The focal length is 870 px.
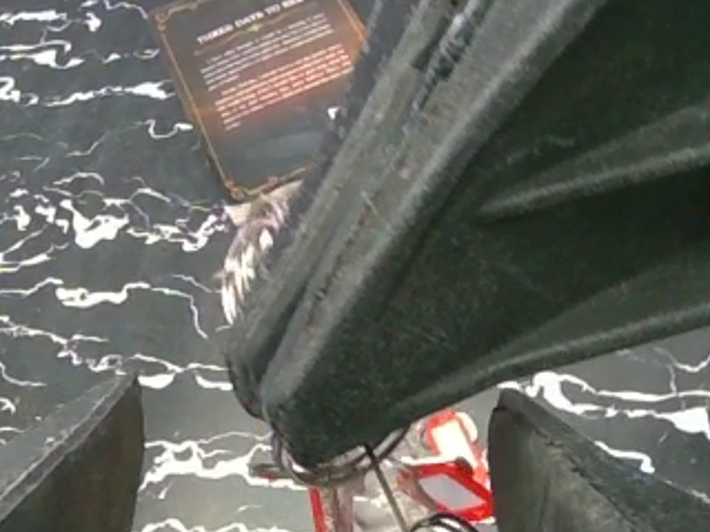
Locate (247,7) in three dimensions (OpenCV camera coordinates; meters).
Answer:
(-0.083, -0.198, 0.669)

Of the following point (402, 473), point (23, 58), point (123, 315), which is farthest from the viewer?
point (23, 58)

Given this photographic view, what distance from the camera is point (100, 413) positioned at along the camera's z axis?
122mm

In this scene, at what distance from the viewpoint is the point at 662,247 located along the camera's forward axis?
12.2 centimetres

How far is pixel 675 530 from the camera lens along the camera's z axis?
8.5 cm

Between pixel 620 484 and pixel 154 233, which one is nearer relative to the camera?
pixel 620 484

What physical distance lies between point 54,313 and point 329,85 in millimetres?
246

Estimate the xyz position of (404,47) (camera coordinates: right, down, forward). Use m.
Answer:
(0.006, -0.027, 0.110)

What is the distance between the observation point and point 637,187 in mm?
114

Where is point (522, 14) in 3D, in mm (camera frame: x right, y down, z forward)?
(18, -28, 97)

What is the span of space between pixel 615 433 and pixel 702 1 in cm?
39.8

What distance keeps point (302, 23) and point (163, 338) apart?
0.261 m

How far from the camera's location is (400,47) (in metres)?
0.111

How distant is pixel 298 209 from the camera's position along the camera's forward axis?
0.113 m

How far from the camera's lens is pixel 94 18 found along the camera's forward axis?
2.336ft

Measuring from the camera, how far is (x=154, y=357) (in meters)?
0.546

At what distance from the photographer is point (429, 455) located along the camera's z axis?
48.2cm

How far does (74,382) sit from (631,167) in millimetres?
497

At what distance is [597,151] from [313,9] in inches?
22.76

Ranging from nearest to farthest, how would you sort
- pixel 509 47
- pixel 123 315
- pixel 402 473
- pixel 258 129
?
1. pixel 509 47
2. pixel 402 473
3. pixel 123 315
4. pixel 258 129

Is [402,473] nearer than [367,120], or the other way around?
[367,120]

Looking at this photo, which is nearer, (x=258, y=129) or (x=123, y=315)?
(x=123, y=315)

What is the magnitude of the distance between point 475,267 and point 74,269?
528 mm
